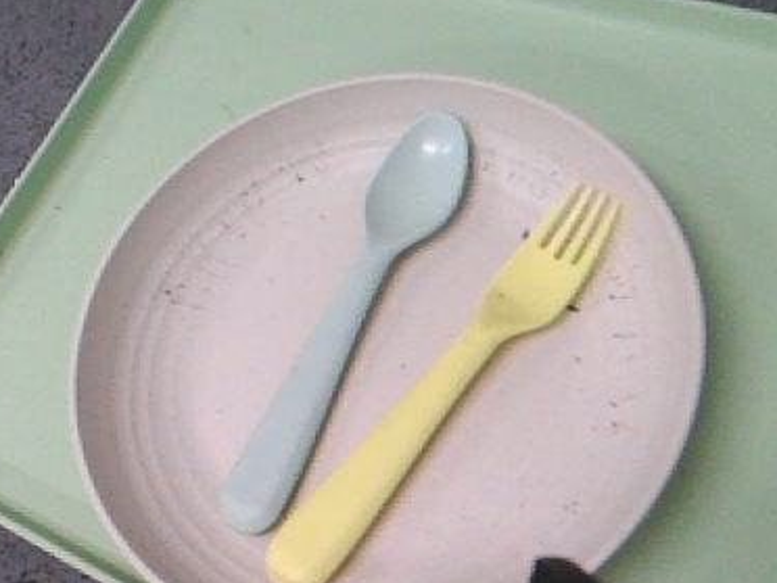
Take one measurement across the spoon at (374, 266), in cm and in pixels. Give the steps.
Real size ≈ 15.8 cm
Opposite edges: (233, 527), (456, 117)
Size in the image = √((456 - 233)² + (527 - 117)²) = 467 px
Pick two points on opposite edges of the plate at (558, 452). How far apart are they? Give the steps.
Real size ≈ 19.9 cm
Opposite edges: (121, 549), (650, 182)
Size in the image = √((650 - 121)² + (549 - 182)²) = 644 px
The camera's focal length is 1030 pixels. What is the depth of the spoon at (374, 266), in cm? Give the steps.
Depth = focal length · real size / size in the image = 1030 · 15.8 / 467 = 34.8 cm
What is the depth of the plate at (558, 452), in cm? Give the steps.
Depth = focal length · real size / size in the image = 1030 · 19.9 / 644 = 31.8 cm
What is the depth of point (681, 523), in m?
0.296
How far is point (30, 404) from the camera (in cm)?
37.5
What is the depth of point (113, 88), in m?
0.424
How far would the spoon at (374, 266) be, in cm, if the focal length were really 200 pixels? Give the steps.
Depth = focal length · real size / size in the image = 200 · 15.8 / 467 = 6.8 cm
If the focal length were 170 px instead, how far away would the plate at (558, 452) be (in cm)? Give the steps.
Depth = focal length · real size / size in the image = 170 · 19.9 / 644 = 5.3 cm
